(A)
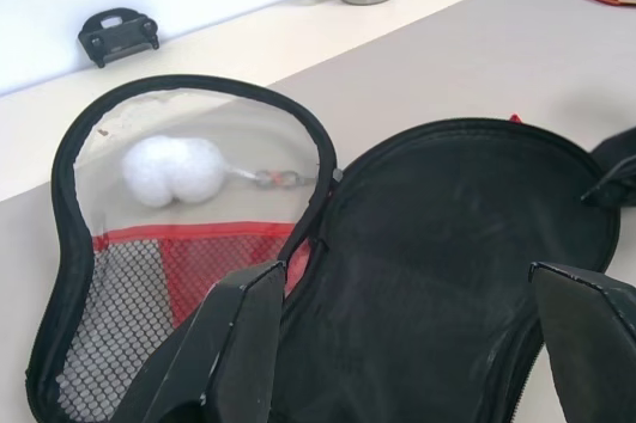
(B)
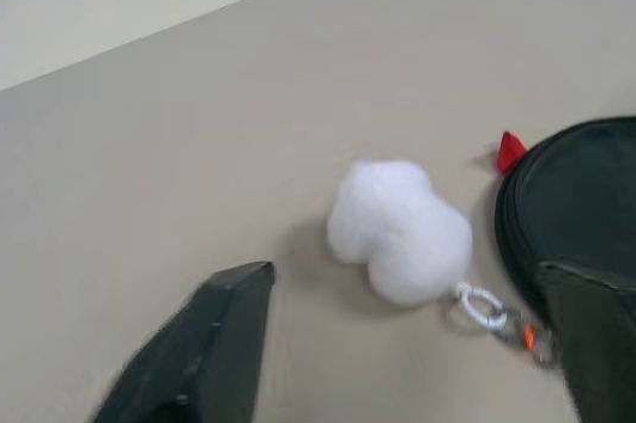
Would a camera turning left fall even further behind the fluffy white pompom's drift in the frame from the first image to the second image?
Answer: yes
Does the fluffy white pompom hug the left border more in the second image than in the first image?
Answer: no
